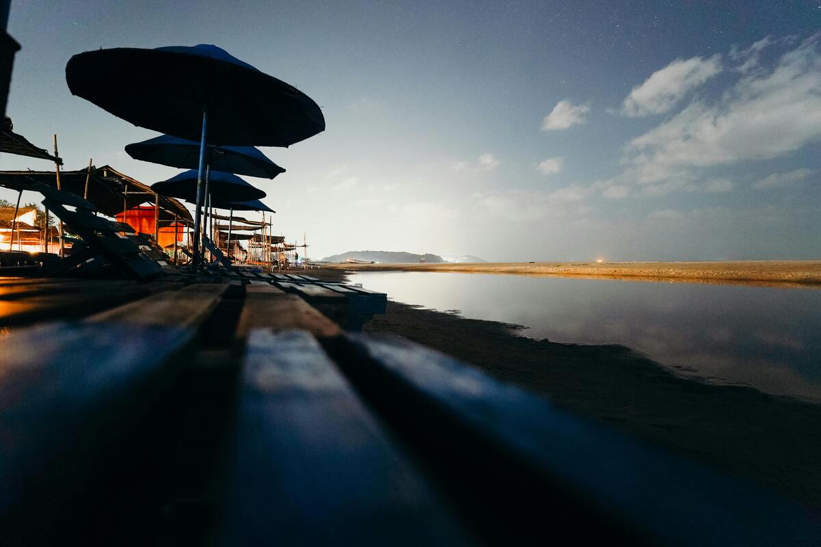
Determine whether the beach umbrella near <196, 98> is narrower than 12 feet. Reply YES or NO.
YES

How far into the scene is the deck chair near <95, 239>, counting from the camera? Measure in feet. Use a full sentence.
Seen from the camera, the deck chair near <95, 239> lies at a depth of 8.0 feet.

